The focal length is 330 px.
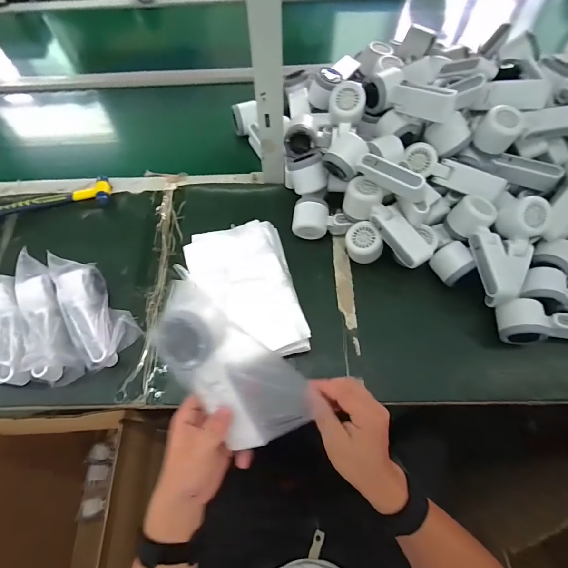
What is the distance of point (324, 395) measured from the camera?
1.133 feet

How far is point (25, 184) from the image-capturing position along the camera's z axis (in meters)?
0.676

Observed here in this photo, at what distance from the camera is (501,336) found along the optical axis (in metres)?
0.501

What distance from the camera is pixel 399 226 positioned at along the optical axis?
511 millimetres

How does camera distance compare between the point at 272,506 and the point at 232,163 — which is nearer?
the point at 272,506

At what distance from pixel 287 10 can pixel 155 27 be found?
0.670 m

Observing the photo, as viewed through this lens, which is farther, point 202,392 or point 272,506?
point 272,506

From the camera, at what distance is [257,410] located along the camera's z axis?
1.103 ft

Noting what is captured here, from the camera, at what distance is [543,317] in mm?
479

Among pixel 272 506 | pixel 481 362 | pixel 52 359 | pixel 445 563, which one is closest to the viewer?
pixel 445 563

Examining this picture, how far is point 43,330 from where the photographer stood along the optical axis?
1.530ft

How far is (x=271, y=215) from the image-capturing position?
1.929 ft

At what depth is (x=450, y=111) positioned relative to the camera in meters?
0.512

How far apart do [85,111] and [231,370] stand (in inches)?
71.04

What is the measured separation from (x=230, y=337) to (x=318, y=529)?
42.7 centimetres

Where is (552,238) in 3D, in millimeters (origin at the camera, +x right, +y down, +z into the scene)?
(414, -67, 530)

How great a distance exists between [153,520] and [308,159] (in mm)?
535

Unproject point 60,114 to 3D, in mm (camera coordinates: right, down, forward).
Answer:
(-1066, -794, 1587)

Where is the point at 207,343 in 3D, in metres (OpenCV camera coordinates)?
(-0.073, 0.057, 0.305)

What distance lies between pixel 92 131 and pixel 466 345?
1895mm

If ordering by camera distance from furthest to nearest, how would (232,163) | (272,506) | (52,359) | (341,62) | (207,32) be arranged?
1. (207,32)
2. (232,163)
3. (341,62)
4. (272,506)
5. (52,359)

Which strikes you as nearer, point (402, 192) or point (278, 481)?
point (402, 192)

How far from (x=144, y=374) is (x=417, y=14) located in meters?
1.228
